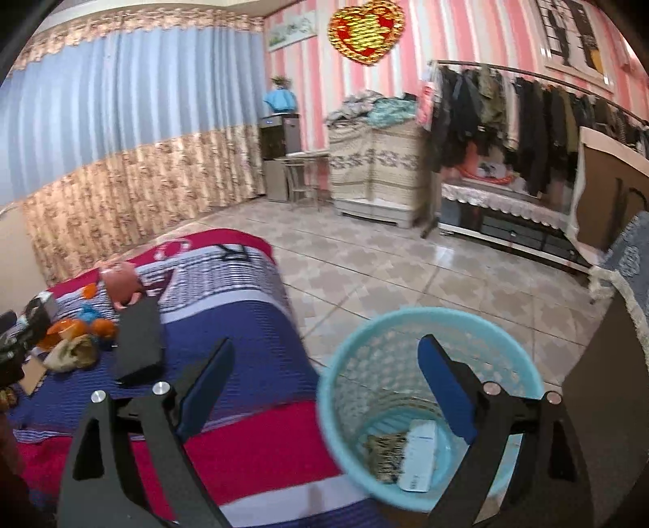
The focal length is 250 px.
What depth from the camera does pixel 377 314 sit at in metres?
1.046

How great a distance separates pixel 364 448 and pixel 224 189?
2805 millimetres

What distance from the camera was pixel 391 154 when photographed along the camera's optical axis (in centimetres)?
164.7

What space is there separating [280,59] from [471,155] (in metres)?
2.403

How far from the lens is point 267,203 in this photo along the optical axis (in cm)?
273.6

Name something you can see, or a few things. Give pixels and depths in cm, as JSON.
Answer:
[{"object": "patterned packet", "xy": [383, 451], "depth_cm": 32.0}, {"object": "light blue basket", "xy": [337, 378], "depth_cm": 23.8}, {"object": "white paper slip", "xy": [420, 459], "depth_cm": 29.3}]

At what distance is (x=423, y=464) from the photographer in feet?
0.932

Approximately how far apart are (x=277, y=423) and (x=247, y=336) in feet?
0.392

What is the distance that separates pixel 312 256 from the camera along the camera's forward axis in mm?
1557

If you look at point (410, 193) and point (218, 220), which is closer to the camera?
point (410, 193)

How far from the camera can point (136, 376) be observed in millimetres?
206

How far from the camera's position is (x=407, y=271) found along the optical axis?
133.4 centimetres

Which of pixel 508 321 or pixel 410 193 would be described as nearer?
pixel 508 321

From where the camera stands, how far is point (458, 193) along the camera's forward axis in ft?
5.044

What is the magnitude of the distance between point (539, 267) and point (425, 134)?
4.102ft

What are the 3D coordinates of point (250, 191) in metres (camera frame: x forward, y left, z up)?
(2.829, 0.896, 0.900)

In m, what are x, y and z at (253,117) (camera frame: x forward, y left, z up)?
(2.488, 0.844, 1.757)

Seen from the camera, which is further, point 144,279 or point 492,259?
point 492,259
